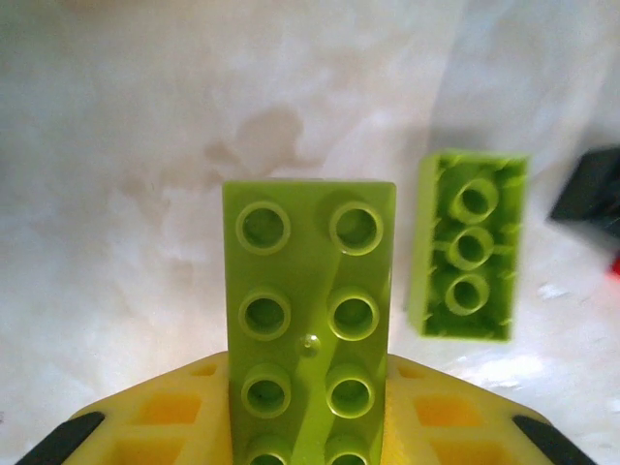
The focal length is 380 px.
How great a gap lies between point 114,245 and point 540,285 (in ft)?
0.562

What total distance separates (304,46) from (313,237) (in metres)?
0.108

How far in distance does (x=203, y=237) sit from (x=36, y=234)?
0.224 ft

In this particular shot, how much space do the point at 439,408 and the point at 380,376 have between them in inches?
0.48

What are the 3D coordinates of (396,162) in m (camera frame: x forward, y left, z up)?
(0.149, -0.036, 0.029)

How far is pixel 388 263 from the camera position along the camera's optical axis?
0.069 m

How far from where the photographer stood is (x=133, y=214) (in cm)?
15.1

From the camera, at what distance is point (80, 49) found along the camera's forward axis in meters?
0.148

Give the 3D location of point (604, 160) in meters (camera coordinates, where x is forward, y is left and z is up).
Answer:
(0.134, -0.107, 0.027)

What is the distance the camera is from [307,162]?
0.491 ft

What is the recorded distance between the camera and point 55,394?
156 mm

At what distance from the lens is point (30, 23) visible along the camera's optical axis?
0.147 meters

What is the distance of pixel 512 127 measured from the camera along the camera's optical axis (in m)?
0.148

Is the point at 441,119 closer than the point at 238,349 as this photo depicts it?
No

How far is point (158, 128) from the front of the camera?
0.149 metres

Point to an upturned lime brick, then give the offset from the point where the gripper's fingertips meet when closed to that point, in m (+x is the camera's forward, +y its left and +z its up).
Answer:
[470,246], offset (0.039, -0.057, 0.030)
